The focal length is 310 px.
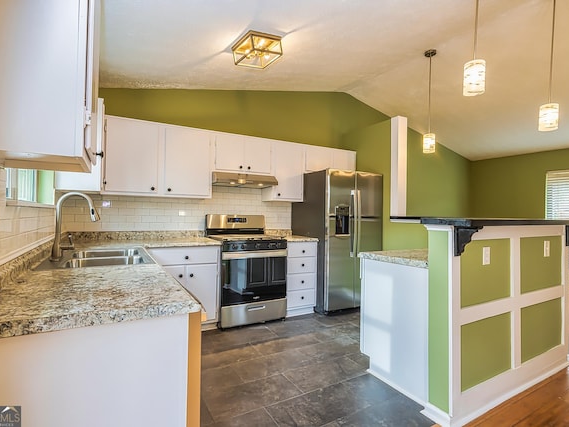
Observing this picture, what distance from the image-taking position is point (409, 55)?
3.59 meters

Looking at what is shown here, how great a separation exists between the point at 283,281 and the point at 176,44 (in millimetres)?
2597

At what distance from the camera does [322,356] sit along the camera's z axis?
2.69 metres

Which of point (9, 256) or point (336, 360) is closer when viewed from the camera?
point (9, 256)

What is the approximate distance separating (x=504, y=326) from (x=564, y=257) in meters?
1.07

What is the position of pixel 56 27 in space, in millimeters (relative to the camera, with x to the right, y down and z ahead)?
(-633, -516, 846)

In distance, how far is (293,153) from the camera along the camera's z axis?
13.6 ft

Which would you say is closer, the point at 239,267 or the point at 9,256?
the point at 9,256

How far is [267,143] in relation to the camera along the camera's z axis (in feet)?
13.0

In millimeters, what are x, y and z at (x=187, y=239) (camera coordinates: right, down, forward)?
(-1092, 293, 3461)

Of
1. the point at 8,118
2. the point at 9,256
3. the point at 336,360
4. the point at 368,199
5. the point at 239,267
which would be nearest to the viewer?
the point at 8,118

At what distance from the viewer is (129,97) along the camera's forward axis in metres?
3.35

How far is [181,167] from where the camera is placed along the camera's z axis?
11.1 feet

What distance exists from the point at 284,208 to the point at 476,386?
9.75 feet

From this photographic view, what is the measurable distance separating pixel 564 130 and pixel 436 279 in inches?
178

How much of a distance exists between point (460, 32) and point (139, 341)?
3836mm

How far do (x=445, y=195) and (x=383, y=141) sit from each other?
96.3 inches

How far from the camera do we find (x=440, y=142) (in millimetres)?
5834

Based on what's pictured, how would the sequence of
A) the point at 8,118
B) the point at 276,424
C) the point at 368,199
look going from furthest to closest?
the point at 368,199 > the point at 276,424 > the point at 8,118

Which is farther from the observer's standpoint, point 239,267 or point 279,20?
point 239,267

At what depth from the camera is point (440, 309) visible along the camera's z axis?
1891mm

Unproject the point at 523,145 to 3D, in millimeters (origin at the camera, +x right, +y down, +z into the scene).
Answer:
(4105, -1168, 5423)

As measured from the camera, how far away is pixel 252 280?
342 cm
